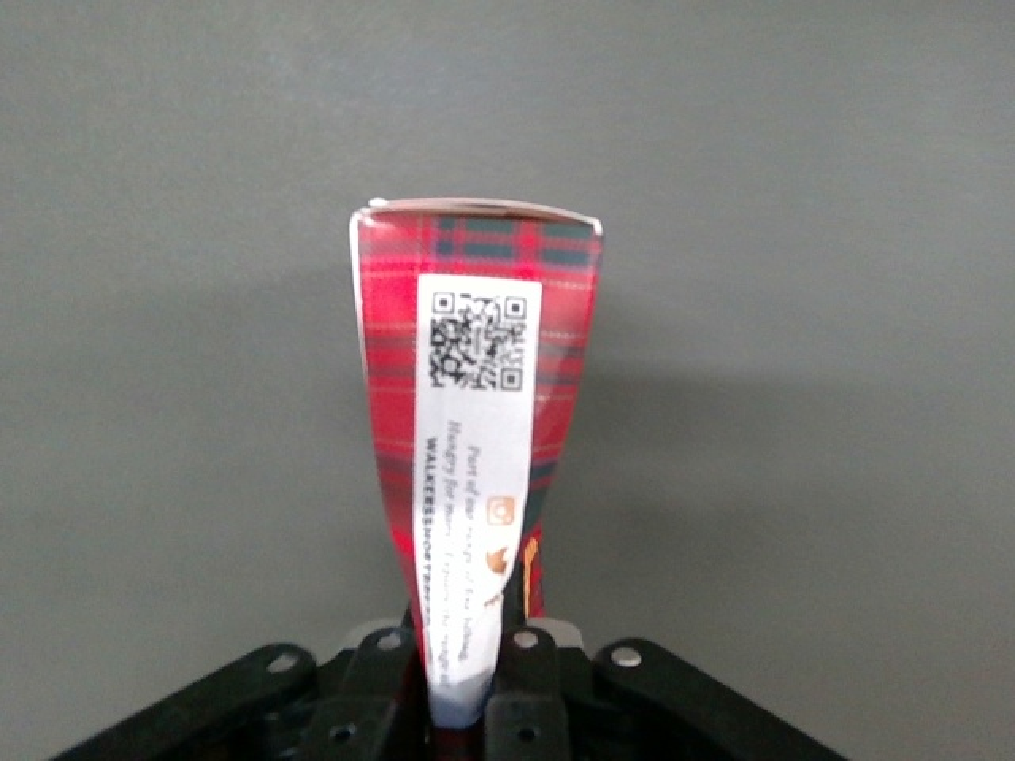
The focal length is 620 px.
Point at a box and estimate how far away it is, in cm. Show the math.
Position in the image: (476, 367)
Edge pixels: (476, 200), (476, 715)
Apparent size = 715 − 200 = 515 px
Physical size ≈ 8.6 cm
Depth = focal length × physical size ÷ apparent size = 620 × 8.6 ÷ 515 = 10.4 cm
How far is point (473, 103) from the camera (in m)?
0.235
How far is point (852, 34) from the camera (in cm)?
23.6
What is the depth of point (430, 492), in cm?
10.0
